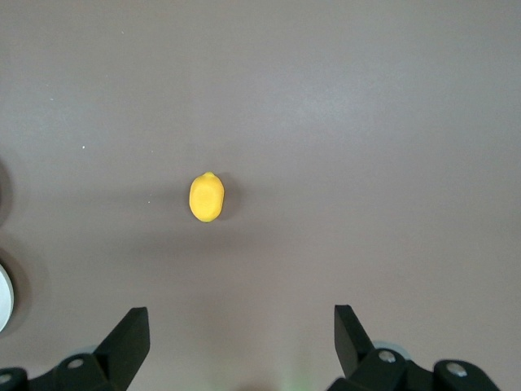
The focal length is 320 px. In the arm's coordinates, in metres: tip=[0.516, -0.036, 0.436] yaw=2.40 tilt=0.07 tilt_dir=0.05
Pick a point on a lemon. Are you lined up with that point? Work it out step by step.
Lemon: at (207, 189)
Going straight down, the gripper lands at: (265, 190)
Error right in the picture ≈ -0.097 m
Error up in the picture ≈ 0.011 m
Picture right, in the arm's axes = (cos(yaw), sin(yaw)) = (cos(2.40), sin(2.40)) = (-0.737, 0.675)
Picture up, in the arm's axes = (-sin(yaw), cos(yaw)) = (-0.675, -0.737)
Move = error right × picture right + error up × picture up = -0.097 × (-0.737, 0.675) + 0.011 × (-0.675, -0.737) = (0.064, -0.074) m
Goal = tip + move = (0.516, -0.036) + (0.064, -0.074) = (0.580, -0.110) m
Distance to move = √(0.064² + (-0.074)²) = 0.098 m
Lined up (within 0.02 m)? 0.098 ≥ 0.02, so no
